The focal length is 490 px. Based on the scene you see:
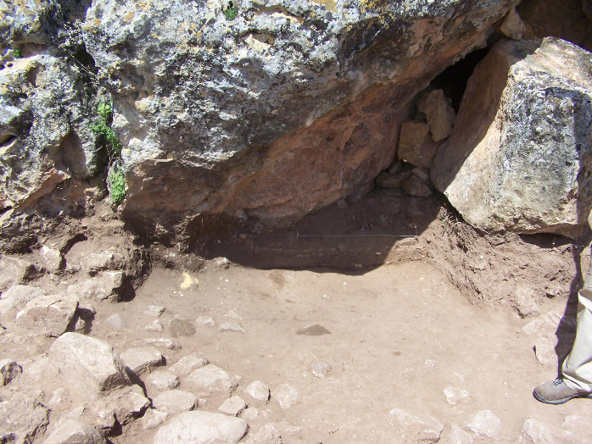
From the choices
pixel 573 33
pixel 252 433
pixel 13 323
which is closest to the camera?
pixel 252 433

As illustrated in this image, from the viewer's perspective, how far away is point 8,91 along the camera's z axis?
8.47 ft

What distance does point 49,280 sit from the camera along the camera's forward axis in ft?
9.32

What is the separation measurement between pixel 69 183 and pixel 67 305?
2.42 feet

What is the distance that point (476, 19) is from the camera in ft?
8.51

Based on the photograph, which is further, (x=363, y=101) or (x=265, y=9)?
(x=363, y=101)

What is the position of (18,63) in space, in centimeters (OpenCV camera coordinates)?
(-145, -83, 260)

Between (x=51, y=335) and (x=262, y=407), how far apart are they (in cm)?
112

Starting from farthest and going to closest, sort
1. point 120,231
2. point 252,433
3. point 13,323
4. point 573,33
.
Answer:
1. point 573,33
2. point 120,231
3. point 13,323
4. point 252,433

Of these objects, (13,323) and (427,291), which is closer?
(13,323)

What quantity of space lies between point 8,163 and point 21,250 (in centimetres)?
52

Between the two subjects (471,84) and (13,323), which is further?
(471,84)

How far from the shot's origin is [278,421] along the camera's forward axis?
6.96 feet

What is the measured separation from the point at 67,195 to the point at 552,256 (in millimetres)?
2893

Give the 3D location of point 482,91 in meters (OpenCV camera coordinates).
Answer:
(1.21, -0.84, 3.18)

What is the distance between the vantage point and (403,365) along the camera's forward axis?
2.56 meters

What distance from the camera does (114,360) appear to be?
6.89 ft

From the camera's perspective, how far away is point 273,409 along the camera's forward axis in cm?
219

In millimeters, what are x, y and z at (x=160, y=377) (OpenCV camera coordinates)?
(-621, 715, 2275)

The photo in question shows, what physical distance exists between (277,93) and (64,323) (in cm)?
157

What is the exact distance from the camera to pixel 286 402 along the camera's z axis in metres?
2.23

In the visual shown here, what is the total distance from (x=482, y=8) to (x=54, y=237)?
106 inches

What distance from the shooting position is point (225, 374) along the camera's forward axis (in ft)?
7.64
